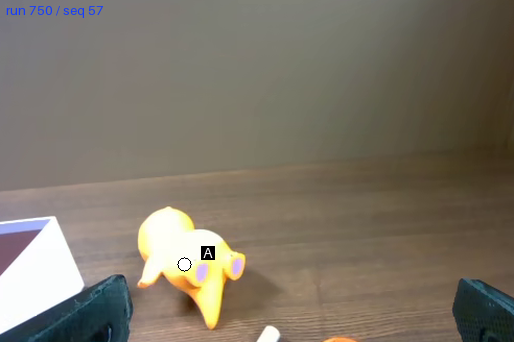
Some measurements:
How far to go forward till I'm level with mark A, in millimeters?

171 millimetres.

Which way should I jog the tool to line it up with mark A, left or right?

Left.

